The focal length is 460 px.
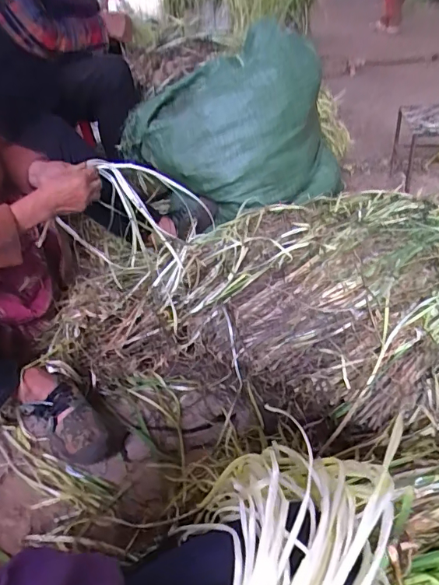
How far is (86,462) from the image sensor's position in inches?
29.95

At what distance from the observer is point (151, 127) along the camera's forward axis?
1.02m

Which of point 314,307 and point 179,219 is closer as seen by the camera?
point 314,307

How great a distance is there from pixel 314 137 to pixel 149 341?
2.441 feet

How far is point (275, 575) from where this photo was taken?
31.8cm

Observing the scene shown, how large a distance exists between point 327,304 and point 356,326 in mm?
68

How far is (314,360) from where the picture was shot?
74.6 cm

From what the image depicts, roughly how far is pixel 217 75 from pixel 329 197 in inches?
15.98

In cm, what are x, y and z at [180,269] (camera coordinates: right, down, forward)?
(-7.3, -4.3, 86.2)

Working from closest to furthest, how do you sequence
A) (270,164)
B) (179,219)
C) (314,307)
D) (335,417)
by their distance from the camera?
(335,417)
(314,307)
(270,164)
(179,219)

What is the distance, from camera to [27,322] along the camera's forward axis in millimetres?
947

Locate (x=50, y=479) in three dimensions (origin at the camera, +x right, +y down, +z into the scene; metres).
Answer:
(-0.276, 0.306, 0.755)

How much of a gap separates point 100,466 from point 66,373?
17.0 cm

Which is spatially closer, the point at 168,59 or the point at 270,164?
the point at 270,164

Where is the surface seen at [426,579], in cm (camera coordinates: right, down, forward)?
(18.9, 26.2, 42.0)

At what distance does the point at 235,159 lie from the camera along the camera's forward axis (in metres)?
1.08

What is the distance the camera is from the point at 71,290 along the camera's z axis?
1.09 metres

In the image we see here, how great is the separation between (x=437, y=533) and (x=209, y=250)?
2.225 feet

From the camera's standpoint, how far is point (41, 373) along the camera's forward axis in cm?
80.9

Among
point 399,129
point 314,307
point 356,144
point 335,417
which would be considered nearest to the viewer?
point 335,417

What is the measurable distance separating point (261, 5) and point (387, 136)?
3.416 ft

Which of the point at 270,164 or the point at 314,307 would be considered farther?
the point at 270,164

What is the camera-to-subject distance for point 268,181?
3.741 feet
